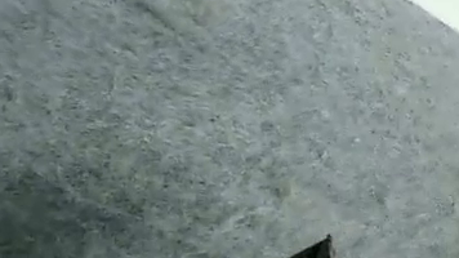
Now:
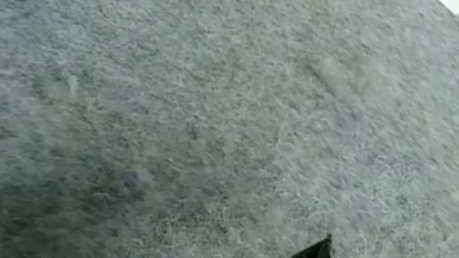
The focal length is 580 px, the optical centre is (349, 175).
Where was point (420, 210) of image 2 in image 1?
[289, 134]
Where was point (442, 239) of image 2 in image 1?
[316, 158]
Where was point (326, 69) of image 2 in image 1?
[159, 2]
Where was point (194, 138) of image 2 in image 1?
[7, 100]
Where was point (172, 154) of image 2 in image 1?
out of view
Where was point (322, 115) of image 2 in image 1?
[164, 52]
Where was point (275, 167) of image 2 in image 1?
[113, 115]
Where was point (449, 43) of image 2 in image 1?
out of view
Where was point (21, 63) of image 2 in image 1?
out of view
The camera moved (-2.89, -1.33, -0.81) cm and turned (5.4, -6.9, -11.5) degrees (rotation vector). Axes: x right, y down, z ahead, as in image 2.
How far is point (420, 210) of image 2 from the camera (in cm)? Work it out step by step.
Match in image 1: (289, 134)
Lens distortion: small
Without the rotation = (289, 134) rotated by (-5.4, 6.9, 11.5) degrees = (363, 184)
Disparity in x = 363 − 420 = -57 px
Pixels from centre = 363 − 349 = 14 px
Depth = (focal length × move right − pixels from centre × move ahead) / disparity = (580 × (-2.89) − 14 × (-0.81)) / (-57) = (-1676.2 − (-11.34)) / (-57) = -1664.86 / (-57) = 29.2 cm
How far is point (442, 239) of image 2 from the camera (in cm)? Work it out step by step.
Match in image 1: (316, 158)
Lens distortion: small
Without the rotation = (316, 158) rotated by (-5.4, 6.9, 11.5) degrees = (384, 213)
Disparity in x = 384 − 442 = -58 px
Pixels from centre = 384 − 349 = 35 px
Depth = (focal length × move right − pixels from centre × move ahead) / disparity = (580 × (-2.89) − 35 × (-0.81)) / (-58) = (-1676.2 − (-28.35)) / (-58) = -1647.85 / (-58) = 28.4 cm
